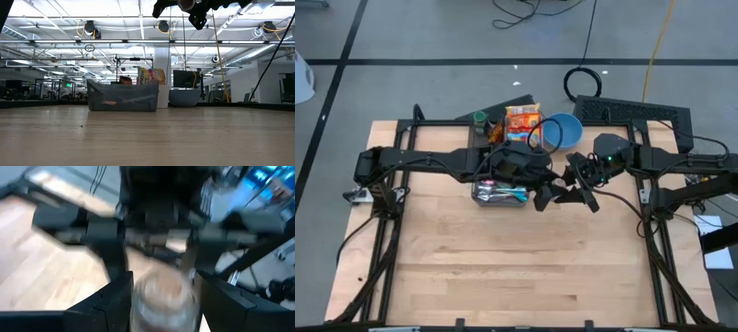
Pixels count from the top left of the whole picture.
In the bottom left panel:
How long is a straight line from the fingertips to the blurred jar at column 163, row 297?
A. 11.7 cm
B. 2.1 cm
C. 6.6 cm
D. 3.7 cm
B. 2.1 cm

